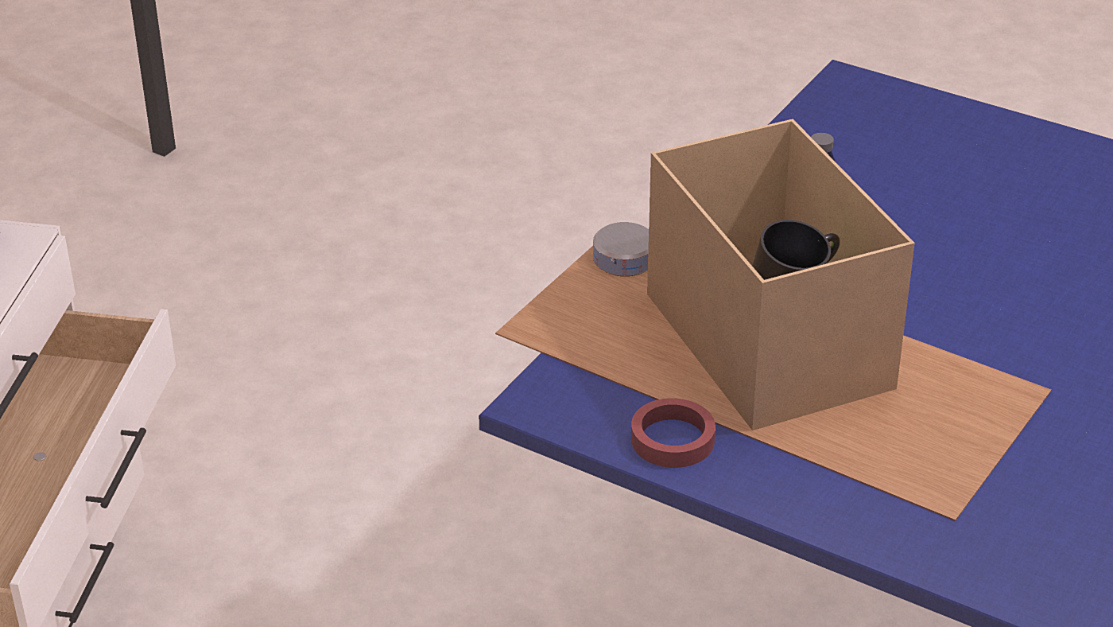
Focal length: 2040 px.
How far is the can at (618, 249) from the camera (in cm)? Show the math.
Physical size ≈ 7.3 cm
Endpoints: (593, 249), (648, 249)
Size in pixels = 648 - 593 = 55 px
Distance = focal length × physical size / size in pixels = 2040 × 7.3 / 55 = 270.8 cm
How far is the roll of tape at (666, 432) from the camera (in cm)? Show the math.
Physical size ≈ 9.9 cm
Endpoints: (631, 432), (715, 432)
Size in pixels = 715 - 631 = 84 px
Distance = focal length × physical size / size in pixels = 2040 × 9.9 / 84 = 240.4 cm
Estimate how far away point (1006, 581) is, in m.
2.254
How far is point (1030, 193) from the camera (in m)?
2.866
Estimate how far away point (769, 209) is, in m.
2.673
